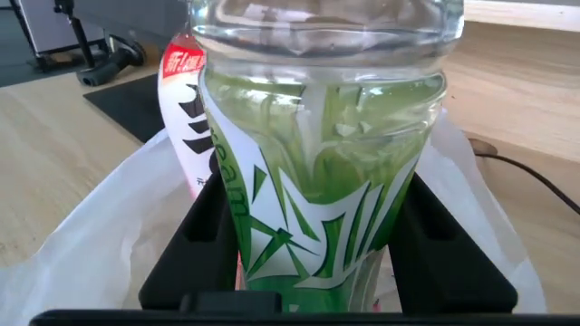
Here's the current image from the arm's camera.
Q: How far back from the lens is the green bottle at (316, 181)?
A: 7.1 cm.
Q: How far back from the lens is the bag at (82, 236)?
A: 17.2 cm.
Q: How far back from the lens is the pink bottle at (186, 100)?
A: 12.7 cm.
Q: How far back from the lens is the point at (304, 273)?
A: 8.6 cm.
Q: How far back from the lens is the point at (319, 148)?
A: 6.7 cm.
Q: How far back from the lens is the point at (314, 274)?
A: 8.6 cm.
